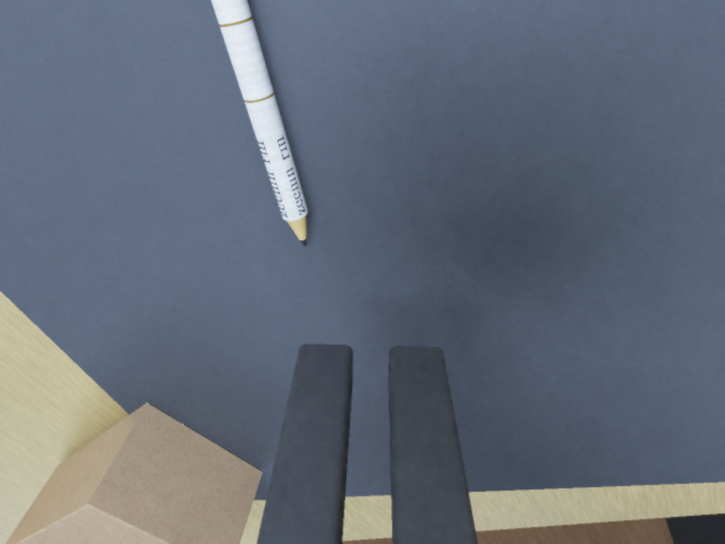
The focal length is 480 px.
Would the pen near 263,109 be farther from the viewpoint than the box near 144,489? Nope.
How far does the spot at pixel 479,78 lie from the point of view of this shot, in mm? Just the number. 121
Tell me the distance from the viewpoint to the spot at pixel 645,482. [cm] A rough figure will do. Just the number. 22
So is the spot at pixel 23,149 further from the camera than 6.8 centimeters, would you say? Yep.
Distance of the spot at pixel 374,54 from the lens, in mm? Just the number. 121
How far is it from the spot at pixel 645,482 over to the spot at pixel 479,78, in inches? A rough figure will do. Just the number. 8
